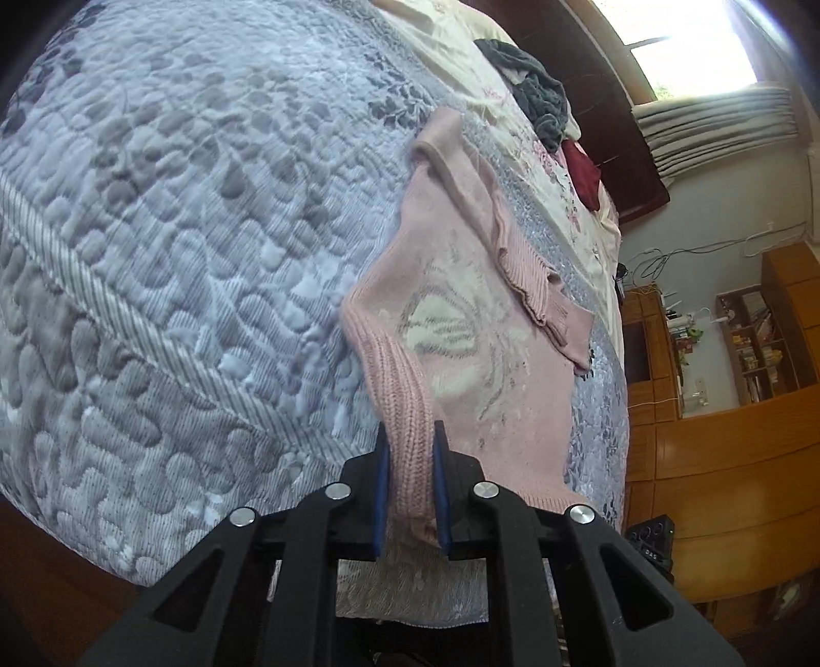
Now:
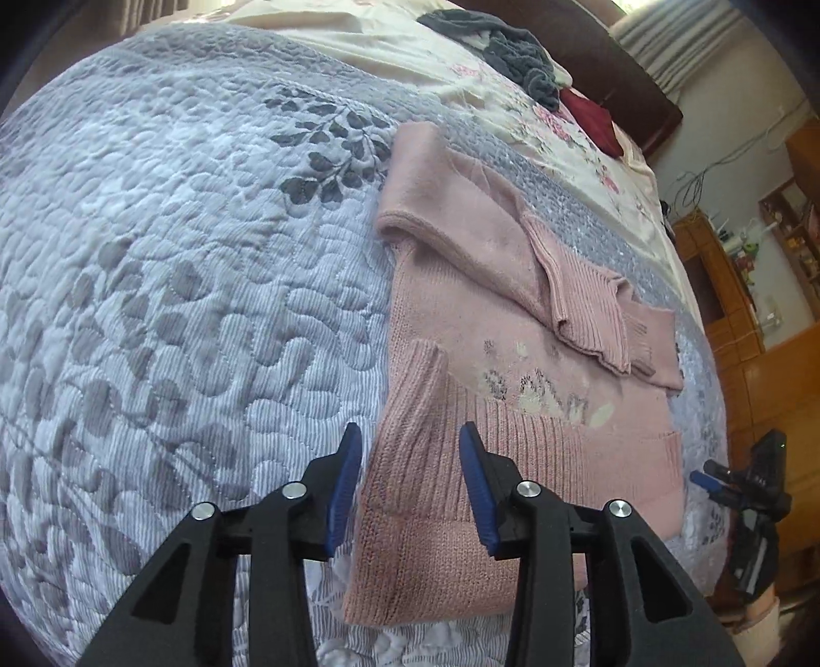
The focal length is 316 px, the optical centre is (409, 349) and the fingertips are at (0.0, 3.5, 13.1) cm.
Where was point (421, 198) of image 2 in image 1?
[440, 146]
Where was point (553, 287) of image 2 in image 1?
[501, 234]
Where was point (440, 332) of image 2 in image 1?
[428, 212]
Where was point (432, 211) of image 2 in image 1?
[443, 156]
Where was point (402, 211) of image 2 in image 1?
[430, 143]
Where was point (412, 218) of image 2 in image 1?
[434, 149]
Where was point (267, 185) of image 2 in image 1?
[361, 99]
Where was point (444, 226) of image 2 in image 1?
[447, 166]
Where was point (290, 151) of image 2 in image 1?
[376, 89]
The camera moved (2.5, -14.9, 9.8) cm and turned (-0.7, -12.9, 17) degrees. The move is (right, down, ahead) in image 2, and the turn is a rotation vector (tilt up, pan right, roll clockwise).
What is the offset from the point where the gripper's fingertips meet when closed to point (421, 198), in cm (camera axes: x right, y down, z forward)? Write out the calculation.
In image 1: (440, 146)
Lens distortion: too large to triangulate
Depth ≈ 21.9 cm
Right of the camera ≈ 0.9 cm
Down from the camera ≈ -11.4 cm
Offset = (right, down, depth) − fingertips = (0.9, -11.4, 21.9) − (0.0, 3.5, 13.1) = (0.9, -14.9, 8.8) cm
Between the fingers? no
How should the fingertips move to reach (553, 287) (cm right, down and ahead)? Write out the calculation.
In image 1: (501, 234)
Lens distortion: too large to triangulate
Depth ≈ 26.9 cm
Right of the camera ≈ 13.4 cm
Down from the camera ≈ -5.8 cm
Offset = (right, down, depth) − fingertips = (13.4, -5.8, 26.9) − (0.0, 3.5, 13.1) = (13.4, -9.3, 13.8) cm
Between the fingers? no
